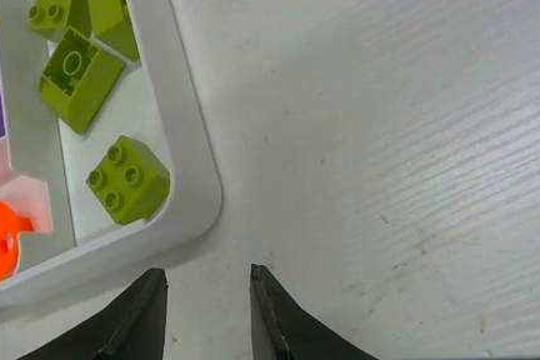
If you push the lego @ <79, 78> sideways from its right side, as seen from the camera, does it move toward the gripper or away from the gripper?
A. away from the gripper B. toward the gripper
A.
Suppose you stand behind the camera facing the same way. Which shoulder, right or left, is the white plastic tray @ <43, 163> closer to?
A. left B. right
A.
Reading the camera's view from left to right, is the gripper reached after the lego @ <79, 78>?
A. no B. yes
B.
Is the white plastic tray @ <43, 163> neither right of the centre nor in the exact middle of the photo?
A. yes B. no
A.
